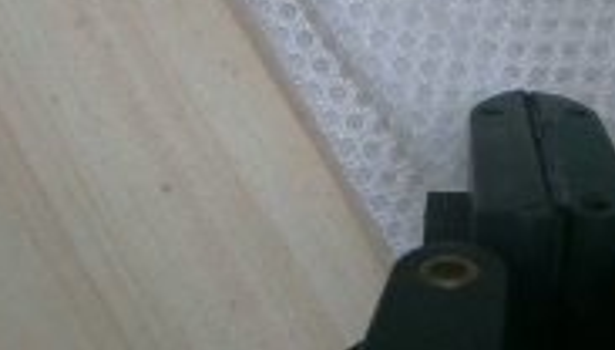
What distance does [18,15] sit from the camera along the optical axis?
131 mm

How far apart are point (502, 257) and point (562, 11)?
4.9cm

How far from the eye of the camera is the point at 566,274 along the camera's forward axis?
2.63 inches

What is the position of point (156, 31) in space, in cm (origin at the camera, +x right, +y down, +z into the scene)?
(-2.4, -2.4, 12.6)

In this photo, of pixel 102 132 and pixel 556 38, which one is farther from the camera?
pixel 102 132

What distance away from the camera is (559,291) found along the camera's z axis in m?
0.07

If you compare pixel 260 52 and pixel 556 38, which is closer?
pixel 556 38

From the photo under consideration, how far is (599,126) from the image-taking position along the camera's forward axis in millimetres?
82

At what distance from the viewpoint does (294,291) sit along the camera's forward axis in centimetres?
12.0

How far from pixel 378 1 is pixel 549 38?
26mm

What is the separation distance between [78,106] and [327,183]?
0.140 ft

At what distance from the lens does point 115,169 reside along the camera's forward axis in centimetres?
12.7

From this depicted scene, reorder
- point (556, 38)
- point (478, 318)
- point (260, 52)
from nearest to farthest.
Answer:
point (478, 318), point (556, 38), point (260, 52)

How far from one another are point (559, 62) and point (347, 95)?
32 millimetres

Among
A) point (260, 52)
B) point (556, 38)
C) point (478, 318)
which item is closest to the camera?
point (478, 318)

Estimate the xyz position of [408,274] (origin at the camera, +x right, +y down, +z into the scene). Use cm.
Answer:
(0.9, 0.9, 6.4)

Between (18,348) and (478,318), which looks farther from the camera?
(18,348)

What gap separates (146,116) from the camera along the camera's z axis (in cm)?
12.6

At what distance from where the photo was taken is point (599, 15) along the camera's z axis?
10.0 cm

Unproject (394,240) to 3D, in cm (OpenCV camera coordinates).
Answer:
(1.3, 1.0, 11.1)

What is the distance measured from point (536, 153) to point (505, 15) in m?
0.03

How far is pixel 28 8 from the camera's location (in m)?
0.13

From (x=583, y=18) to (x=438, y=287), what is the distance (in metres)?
0.06
